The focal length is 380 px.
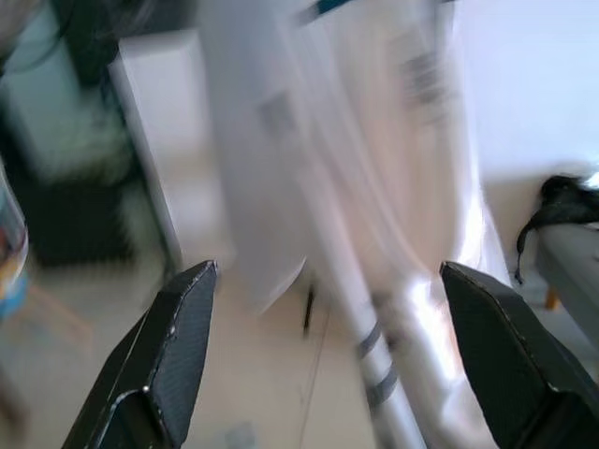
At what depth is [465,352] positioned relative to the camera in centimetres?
9.6

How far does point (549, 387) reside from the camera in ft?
0.213

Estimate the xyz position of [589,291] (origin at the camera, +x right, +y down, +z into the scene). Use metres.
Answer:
(0.672, 0.165, 0.870)

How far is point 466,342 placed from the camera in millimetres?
95

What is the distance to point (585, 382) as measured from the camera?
0.211ft

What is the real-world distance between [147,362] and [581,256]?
1089mm

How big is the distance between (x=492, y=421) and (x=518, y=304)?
2.7 cm

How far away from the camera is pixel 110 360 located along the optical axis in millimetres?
72

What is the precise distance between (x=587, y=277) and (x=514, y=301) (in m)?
1.019

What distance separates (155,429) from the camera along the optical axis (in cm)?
6.9

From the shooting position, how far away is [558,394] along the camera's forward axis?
0.064 meters

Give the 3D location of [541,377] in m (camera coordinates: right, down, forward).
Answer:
(0.043, 0.028, 0.067)

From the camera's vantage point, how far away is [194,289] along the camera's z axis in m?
0.090
